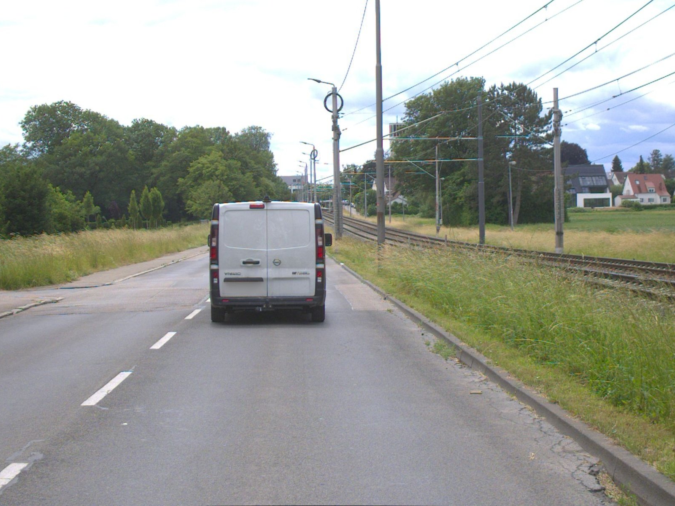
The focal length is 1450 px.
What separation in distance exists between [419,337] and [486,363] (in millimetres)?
4243

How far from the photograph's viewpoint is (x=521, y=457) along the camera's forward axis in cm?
972

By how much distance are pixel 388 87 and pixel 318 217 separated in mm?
19033

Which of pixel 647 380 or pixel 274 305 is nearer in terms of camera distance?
pixel 647 380

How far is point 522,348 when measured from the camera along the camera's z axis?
1591 centimetres

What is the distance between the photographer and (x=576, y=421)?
427 inches

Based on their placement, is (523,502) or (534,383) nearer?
(523,502)

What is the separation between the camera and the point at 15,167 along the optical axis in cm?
7330

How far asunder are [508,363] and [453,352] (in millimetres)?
2514

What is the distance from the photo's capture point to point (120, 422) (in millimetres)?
11443

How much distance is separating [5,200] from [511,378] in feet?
195

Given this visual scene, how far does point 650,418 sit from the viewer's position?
35.4 ft

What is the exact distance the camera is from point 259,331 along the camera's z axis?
21453 millimetres

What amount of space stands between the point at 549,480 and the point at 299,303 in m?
13.2

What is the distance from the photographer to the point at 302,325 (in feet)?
75.0

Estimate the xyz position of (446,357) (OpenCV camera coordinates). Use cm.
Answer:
(130, 124, 1735)

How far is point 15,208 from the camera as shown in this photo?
2773 inches

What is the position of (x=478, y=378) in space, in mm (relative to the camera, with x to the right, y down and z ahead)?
(1457, 1283, 14964)

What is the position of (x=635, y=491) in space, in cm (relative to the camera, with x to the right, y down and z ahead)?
(174, 139, 850)

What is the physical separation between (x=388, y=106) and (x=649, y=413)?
30.2 meters

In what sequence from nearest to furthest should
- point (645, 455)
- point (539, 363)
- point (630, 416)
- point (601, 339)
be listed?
point (645, 455)
point (630, 416)
point (601, 339)
point (539, 363)

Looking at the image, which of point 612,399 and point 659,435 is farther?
point 612,399

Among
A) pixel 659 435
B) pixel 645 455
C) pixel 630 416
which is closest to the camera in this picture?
pixel 645 455
